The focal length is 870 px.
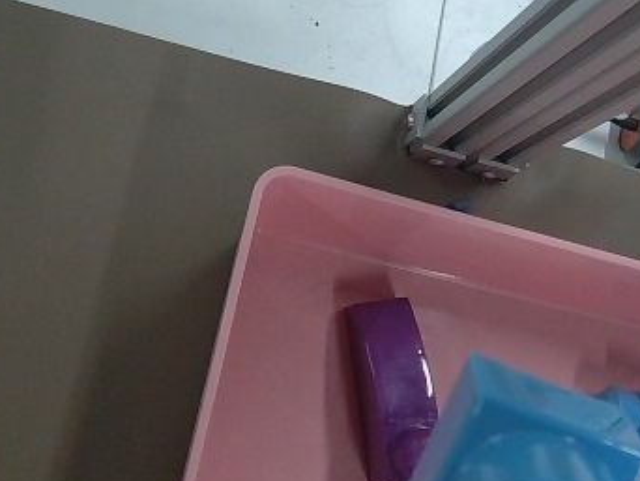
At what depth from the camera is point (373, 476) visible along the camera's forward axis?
0.450 m

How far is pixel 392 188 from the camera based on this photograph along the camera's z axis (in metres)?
0.495

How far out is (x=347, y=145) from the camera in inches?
19.40

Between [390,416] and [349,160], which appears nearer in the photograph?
[390,416]

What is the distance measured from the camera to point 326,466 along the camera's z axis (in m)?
0.459

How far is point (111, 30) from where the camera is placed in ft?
1.559

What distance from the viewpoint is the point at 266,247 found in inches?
18.54

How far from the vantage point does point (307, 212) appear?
423 mm

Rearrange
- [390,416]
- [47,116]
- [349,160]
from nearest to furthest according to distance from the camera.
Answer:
[390,416] < [47,116] < [349,160]

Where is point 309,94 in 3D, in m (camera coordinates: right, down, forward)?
(-0.006, -0.082, 0.492)

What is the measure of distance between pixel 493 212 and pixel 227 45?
0.733 feet

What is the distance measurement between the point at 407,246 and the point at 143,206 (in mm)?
139

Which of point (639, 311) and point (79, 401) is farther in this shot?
point (639, 311)

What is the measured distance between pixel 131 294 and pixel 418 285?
0.154 meters

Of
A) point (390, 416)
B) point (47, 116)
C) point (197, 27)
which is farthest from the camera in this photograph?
point (197, 27)

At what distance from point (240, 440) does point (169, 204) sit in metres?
0.128

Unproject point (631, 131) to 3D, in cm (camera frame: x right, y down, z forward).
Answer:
(23.4, -8.2, 63.7)

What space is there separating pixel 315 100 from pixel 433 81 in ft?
0.547

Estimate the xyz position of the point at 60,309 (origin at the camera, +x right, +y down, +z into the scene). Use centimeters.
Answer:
(-12.8, 3.4, 44.5)

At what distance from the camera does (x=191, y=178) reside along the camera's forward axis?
0.470 meters

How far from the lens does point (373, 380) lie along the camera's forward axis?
43.7 cm

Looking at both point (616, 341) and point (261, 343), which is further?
point (616, 341)

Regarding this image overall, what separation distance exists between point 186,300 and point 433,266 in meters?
0.134
